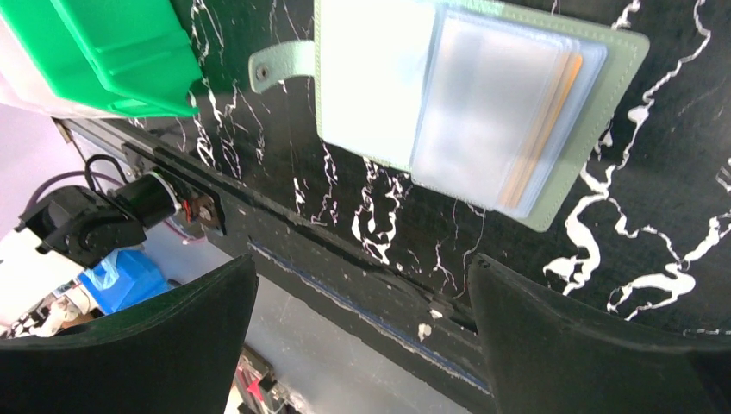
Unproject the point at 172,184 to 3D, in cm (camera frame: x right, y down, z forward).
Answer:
(-24.7, -3.4, 47.5)

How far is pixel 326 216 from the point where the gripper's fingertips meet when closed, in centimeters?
18.5

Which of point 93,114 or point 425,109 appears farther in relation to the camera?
point 93,114

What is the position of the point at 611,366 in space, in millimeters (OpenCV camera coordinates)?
(41, 26, 61)

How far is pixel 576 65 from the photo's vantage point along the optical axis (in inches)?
5.88

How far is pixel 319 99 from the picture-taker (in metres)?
0.235

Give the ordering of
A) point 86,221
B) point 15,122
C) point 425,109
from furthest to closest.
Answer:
1. point 15,122
2. point 86,221
3. point 425,109

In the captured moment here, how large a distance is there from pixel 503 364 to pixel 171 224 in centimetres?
59.4

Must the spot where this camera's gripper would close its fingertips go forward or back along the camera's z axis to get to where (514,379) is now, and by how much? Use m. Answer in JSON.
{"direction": "back", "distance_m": 0.048}

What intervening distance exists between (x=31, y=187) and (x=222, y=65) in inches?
22.77

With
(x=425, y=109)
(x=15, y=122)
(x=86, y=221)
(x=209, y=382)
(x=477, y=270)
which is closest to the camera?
(x=209, y=382)

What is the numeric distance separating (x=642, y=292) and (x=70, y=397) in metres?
0.241

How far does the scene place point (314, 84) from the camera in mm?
254

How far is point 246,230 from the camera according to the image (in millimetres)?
448

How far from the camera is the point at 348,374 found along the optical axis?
0.509 m

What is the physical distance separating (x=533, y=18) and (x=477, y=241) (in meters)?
0.135

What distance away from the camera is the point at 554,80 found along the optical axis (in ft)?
0.512

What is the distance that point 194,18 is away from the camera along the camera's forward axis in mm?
287

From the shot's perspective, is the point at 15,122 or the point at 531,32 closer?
the point at 531,32

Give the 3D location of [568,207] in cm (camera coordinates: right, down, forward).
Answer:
(10.7, -0.2, 19.7)

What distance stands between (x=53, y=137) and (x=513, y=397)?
806 millimetres

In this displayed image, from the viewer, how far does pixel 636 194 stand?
0.174m

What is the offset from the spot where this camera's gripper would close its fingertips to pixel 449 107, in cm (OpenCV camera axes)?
(5.0, -7.0, 4.1)

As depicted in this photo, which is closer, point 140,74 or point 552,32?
point 552,32

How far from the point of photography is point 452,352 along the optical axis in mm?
339

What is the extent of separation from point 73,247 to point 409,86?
394 mm

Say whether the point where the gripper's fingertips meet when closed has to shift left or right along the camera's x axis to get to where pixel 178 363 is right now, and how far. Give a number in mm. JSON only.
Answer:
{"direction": "left", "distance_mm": 35}
